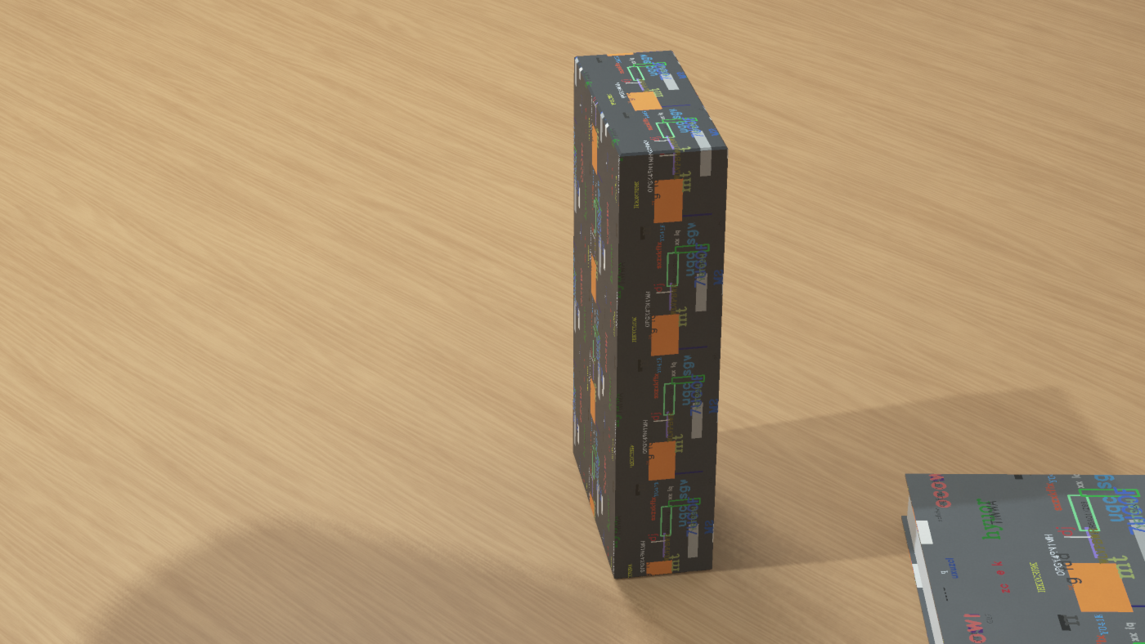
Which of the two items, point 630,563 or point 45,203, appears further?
point 45,203

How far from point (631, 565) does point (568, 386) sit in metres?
0.145

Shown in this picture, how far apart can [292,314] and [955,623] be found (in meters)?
0.371

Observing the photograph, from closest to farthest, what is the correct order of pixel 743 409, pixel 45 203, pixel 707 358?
1. pixel 707 358
2. pixel 743 409
3. pixel 45 203

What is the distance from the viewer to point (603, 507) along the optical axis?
0.842 meters

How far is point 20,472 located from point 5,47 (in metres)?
0.476

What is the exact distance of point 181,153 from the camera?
3.847ft

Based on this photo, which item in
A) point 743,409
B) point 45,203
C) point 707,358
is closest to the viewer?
point 707,358

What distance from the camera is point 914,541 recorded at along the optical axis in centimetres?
84.7

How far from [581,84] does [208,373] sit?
248 mm

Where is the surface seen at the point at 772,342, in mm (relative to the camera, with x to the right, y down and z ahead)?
(89, 9, 993)

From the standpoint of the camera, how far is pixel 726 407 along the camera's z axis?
3.096 feet

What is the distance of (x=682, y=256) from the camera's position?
30.39 inches

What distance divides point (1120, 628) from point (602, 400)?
0.202 meters

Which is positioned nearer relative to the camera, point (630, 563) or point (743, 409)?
point (630, 563)

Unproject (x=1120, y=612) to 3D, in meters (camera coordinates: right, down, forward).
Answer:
(0.192, 0.102, 0.780)

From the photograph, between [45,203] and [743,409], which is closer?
[743,409]

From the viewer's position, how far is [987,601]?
78.6cm

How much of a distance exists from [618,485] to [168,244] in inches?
13.91

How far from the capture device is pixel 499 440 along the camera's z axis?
3.018 ft

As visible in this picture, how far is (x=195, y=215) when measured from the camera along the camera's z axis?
1.107 metres

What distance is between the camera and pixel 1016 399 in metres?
0.950

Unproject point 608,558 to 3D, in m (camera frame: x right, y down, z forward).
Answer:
(0.013, 0.089, 0.842)
